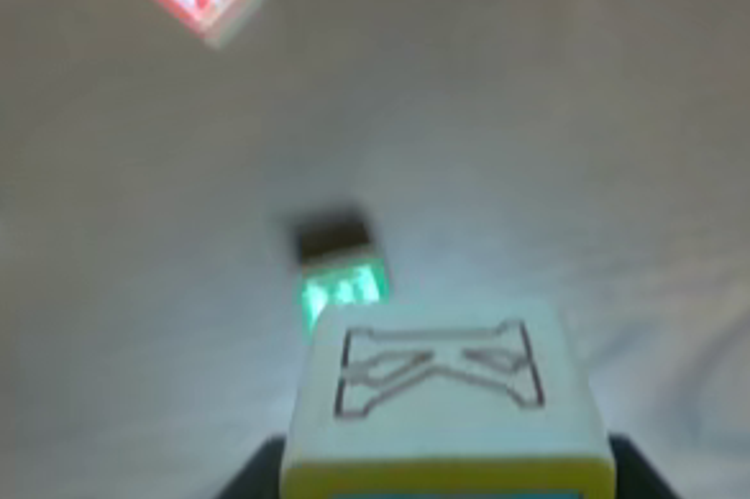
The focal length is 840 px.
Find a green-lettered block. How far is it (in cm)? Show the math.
Location: (341, 282)
Edges: (301, 300), (384, 272)
Span in pixels = sqrt((384 - 301)**2 + (300 - 272)**2) = 88 px
Physical span ~ 2.9 cm
Distance = focal length * physical span / span in pixels = 840 * 2.9 / 88 = 27.7 cm
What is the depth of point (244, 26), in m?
0.302
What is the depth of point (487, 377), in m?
0.083
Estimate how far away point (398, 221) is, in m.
0.313
